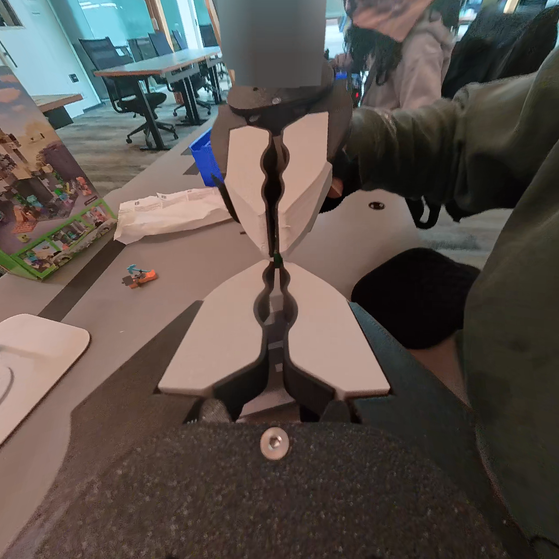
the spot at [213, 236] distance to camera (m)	0.48
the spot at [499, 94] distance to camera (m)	0.24
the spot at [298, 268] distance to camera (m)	0.12
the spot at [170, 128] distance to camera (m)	3.18
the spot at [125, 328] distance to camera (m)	0.34
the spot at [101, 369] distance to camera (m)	0.30
